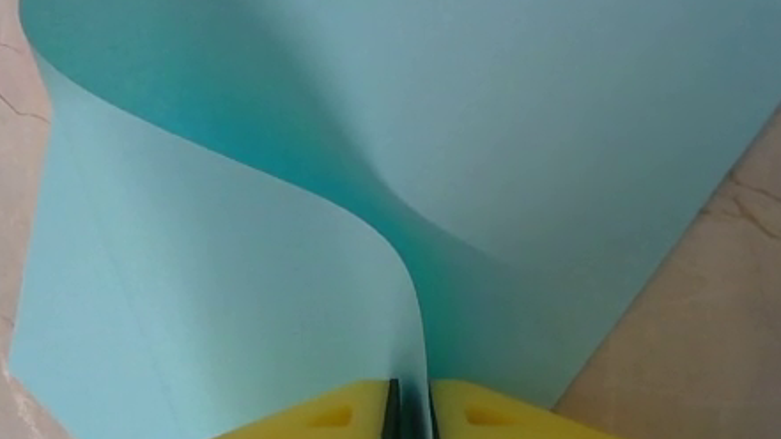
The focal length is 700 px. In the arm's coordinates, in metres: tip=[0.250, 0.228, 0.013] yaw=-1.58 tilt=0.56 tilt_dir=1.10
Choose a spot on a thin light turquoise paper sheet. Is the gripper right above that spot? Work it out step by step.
Thin light turquoise paper sheet: at (415, 18)
Spot straight below the gripper: (410, 413)
Offset right in the image ≈ 0.001 m
Offset up in the image ≈ 0.052 m
Image right, in the arm's axes = (cos(yaw), sin(yaw)) = (cos(-1.58), sin(-1.58)) = (-0.009, -1.000)
Image up, in the arm's axes = (-sin(yaw), cos(yaw)) = (1.000, -0.009)
Move = offset right · image right + offset up · image up = 0.001 · (-0.009, -1.000) + 0.052 · (1.000, -0.009) = (0.052, -0.001) m
Target = tip + move = (0.250, 0.228) + (0.052, -0.001) = (0.302, 0.227) m
Distance to move = √(0.052² + (-0.001)²) = 0.052 m
Lined up (within 0.02 m)? 0.052 ≥ 0.02, so no
